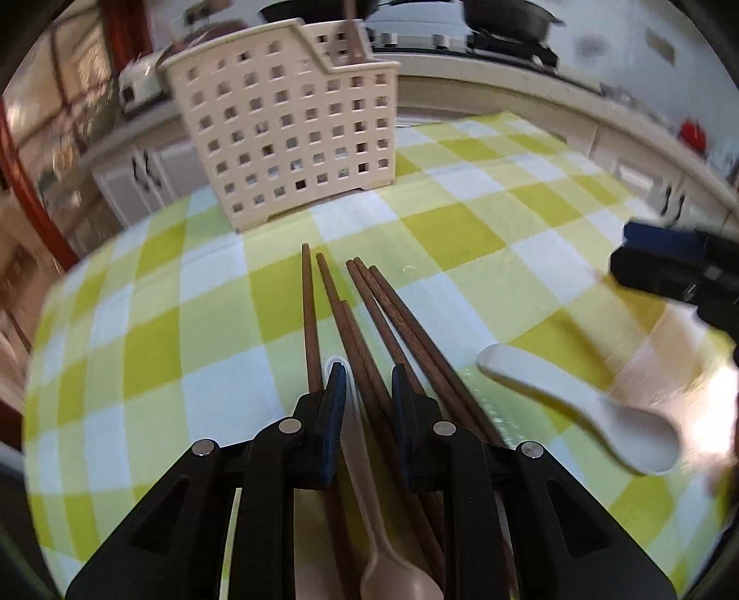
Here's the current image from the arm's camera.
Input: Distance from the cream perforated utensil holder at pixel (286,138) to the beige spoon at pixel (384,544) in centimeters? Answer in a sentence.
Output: A string stretched from the beige spoon at pixel (384,544) to the cream perforated utensil holder at pixel (286,138) would measure 23.1 cm.
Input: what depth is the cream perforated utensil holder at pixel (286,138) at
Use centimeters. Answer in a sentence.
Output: In this image, the depth of the cream perforated utensil holder at pixel (286,138) is roughly 16.1 cm.
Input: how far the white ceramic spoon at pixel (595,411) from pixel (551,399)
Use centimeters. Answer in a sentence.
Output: Measured point to point, the white ceramic spoon at pixel (595,411) and pixel (551,399) are 2.6 cm apart.
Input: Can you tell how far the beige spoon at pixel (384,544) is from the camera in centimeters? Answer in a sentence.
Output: Along the camera's viewing axis, the beige spoon at pixel (384,544) is 8.6 cm out.
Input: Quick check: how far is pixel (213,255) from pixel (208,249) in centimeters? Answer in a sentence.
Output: The vector from pixel (213,255) to pixel (208,249) has a length of 1.2 cm.
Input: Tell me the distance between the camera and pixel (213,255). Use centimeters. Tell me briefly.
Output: Along the camera's viewing axis, pixel (213,255) is 19.2 cm out.
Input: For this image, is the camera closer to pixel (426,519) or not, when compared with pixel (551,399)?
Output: Yep
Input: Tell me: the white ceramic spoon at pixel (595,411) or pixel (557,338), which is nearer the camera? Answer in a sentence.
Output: The nearer to the camera, of the white ceramic spoon at pixel (595,411) and pixel (557,338), is the white ceramic spoon at pixel (595,411).
